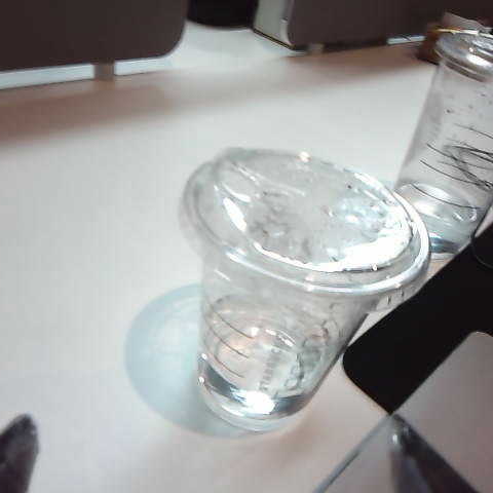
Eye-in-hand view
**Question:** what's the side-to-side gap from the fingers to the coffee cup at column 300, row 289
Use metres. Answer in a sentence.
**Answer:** The lateral shift required before the jaws line up with the coffee cup at column 300, row 289 is 0.023 m right.

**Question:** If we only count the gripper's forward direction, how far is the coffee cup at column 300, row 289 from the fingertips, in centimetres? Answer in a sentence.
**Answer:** Ignoring sideways offset, the coffee cup at column 300, row 289 is ahead of the fingertips along the gripper's axis by 6.1 cm.

